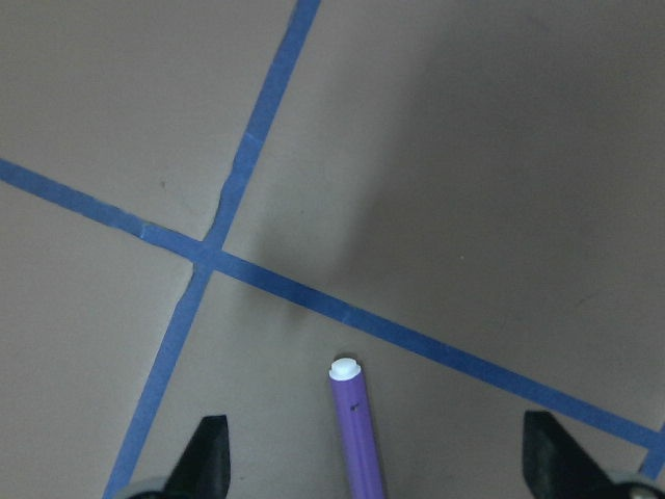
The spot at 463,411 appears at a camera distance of 0.234 m.
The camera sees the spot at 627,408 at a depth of 0.234 m.
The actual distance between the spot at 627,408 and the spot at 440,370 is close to 0.094 m.
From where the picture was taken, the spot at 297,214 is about 0.220 m away.
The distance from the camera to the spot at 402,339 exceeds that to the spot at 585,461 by 0.114 m.
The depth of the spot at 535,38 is 0.209 m.
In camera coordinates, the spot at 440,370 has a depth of 0.231 m.
